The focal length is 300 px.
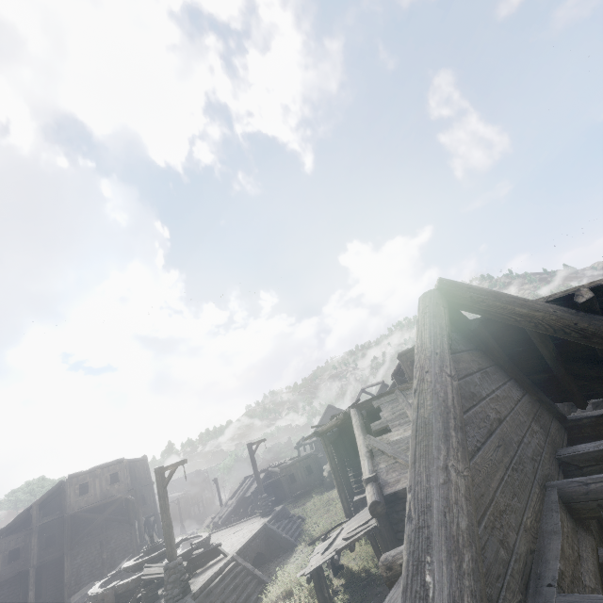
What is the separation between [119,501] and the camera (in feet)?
92.0

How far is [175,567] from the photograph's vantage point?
1201 centimetres

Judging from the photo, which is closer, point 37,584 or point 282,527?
point 282,527

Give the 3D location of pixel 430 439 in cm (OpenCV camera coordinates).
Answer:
(106, 114, 248)

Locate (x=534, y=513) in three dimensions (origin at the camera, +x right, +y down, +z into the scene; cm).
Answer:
(257, 233, 332)

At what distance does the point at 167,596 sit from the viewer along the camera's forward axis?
11.6 meters

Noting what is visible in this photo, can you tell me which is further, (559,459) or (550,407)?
(550,407)

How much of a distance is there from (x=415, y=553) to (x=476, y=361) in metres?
3.89

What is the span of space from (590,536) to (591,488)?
0.62 metres

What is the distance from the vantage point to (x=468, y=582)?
167cm

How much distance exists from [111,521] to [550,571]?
123 ft

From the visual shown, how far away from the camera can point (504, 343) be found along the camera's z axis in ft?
18.7

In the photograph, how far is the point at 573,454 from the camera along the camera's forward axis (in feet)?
16.0

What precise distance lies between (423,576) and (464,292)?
402cm

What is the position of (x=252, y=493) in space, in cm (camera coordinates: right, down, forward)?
(-499, 1970, 3098)

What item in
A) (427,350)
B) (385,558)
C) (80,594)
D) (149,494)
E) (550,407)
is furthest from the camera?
(149,494)

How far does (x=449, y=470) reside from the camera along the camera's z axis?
2.22 m

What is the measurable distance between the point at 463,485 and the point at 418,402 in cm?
87

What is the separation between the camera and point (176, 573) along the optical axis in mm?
11922

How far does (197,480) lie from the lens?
74000mm

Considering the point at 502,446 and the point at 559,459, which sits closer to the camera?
the point at 502,446

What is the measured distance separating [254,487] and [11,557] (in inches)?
914

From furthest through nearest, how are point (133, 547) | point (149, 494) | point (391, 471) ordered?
point (149, 494) → point (133, 547) → point (391, 471)
